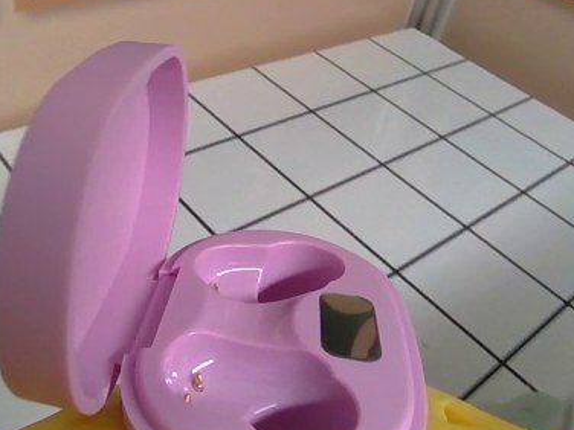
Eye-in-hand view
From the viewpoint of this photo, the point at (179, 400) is 71 mm away.
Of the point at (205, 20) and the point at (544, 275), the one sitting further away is the point at (205, 20).
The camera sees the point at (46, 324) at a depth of 59 mm.
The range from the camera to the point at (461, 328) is 450 mm.
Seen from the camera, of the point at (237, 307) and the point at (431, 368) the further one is the point at (431, 368).
